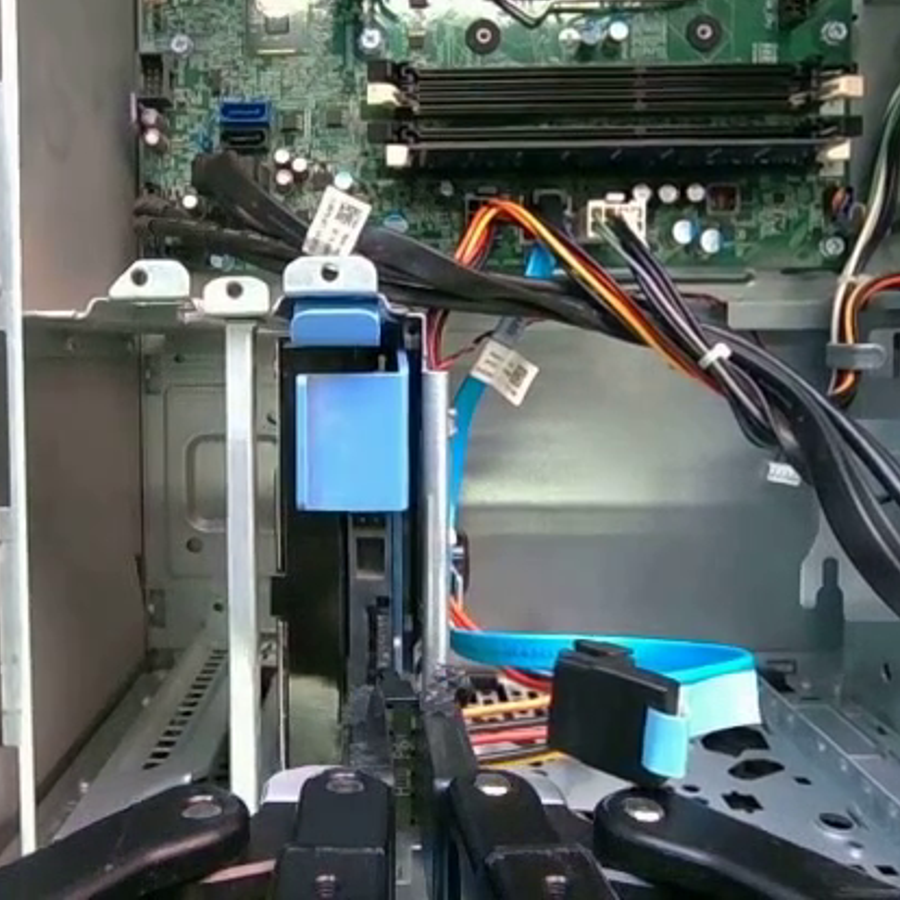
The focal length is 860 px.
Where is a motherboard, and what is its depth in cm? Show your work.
Position in the image: (583, 40)
Opposite edges: (142, 64), (853, 64)
Apparent span = 853 - 142 = 711 px
True span ~ 24.0 cm
Depth = focal length * true span / apparent span = 860 * 24.0 / 711 = 29.0 cm
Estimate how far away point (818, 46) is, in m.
0.29
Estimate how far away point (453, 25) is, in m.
0.29
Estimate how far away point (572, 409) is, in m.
0.32
